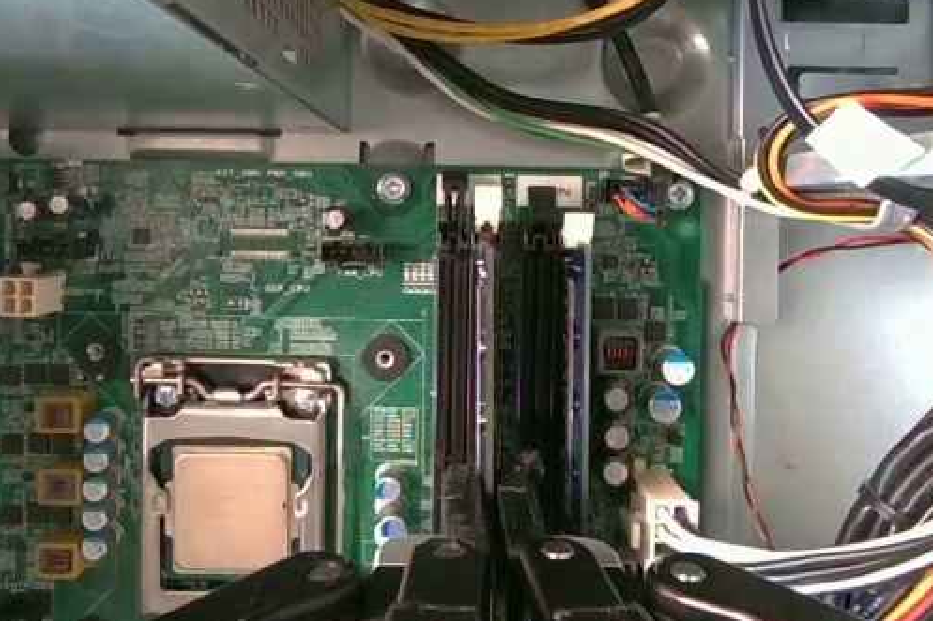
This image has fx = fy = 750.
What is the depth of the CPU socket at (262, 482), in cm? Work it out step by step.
True span ≈ 5.0 cm
Endpoints: (141, 487), (342, 480)
Span in the image = √((342 - 141)² + (487 - 480)²) = 201 px
Distance = focal length · true span / span in the image = 750 · 5.0 / 201 = 18.7 cm
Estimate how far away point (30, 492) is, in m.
0.19
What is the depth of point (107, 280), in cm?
19.1
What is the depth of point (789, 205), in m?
0.17
